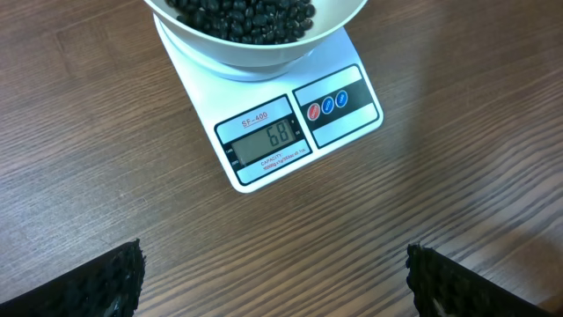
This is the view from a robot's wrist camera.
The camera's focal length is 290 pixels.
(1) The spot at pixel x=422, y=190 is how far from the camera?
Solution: The camera is 281mm from the spot at pixel x=422, y=190.
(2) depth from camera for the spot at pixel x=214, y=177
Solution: 248mm.
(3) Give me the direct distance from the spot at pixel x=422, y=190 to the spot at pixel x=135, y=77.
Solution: Estimated: 286mm.
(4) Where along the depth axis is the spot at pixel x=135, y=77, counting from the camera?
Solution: That's 245mm.
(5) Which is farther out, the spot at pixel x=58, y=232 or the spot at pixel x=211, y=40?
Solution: That would be the spot at pixel x=58, y=232.
